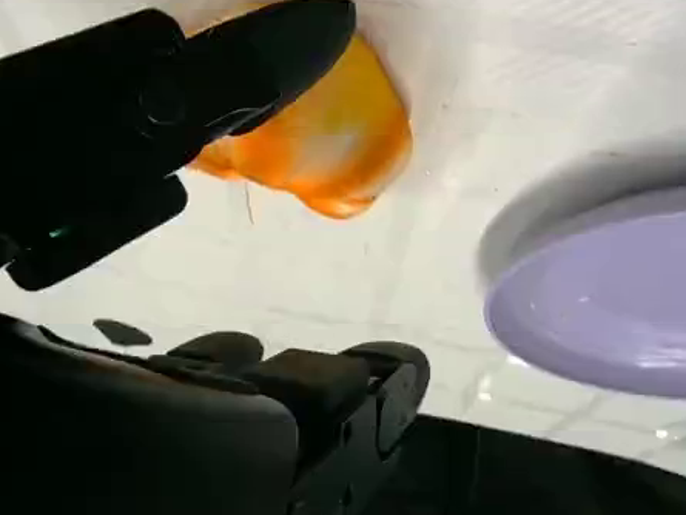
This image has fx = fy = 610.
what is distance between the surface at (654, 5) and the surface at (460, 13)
approx. 5.5 cm

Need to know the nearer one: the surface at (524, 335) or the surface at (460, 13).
the surface at (460, 13)

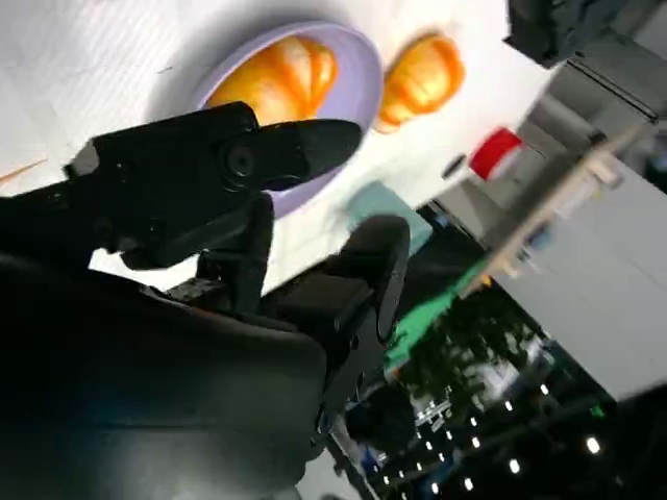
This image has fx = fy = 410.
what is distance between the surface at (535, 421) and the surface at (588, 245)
approx. 240.3 cm

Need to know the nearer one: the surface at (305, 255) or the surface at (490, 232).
the surface at (305, 255)

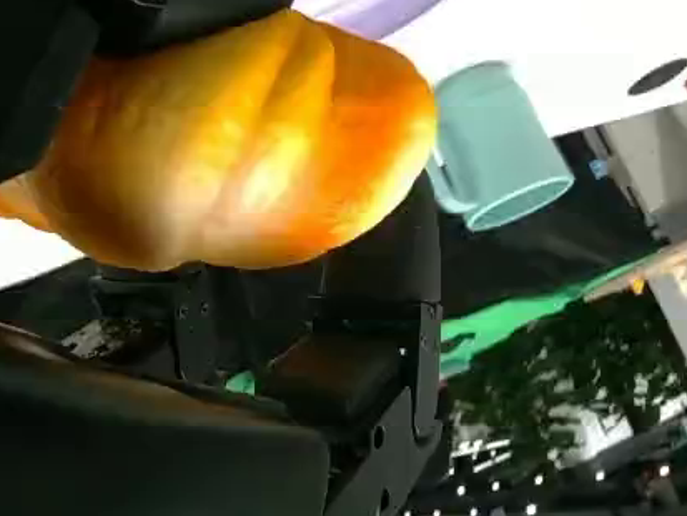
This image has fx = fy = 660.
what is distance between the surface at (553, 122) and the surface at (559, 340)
approx. 315.5 cm

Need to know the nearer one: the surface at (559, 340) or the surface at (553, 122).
the surface at (553, 122)

